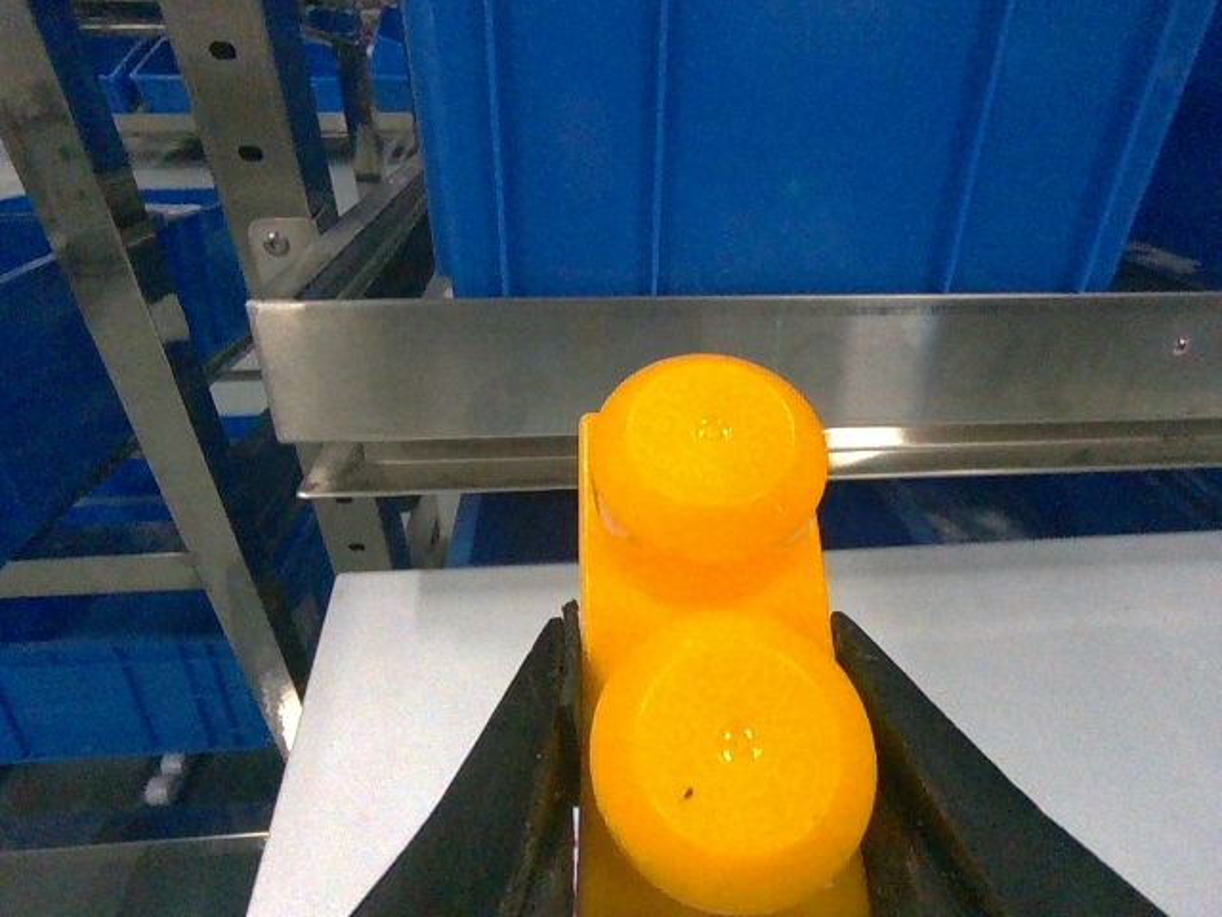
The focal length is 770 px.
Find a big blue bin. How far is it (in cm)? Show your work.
Location: (804, 146)
Endpoints: (422, 148), (1159, 148)
Size in the image = 1159 - 422 = 737 px
True size ≈ 31.6 cm
Depth = focal length * true size / size in the image = 770 * 31.6 / 737 = 33.0 cm
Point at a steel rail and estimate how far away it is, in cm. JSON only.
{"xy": [821, 354], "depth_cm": 35.5}
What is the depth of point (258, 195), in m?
0.43
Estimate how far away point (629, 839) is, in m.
0.07
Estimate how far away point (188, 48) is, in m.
0.38
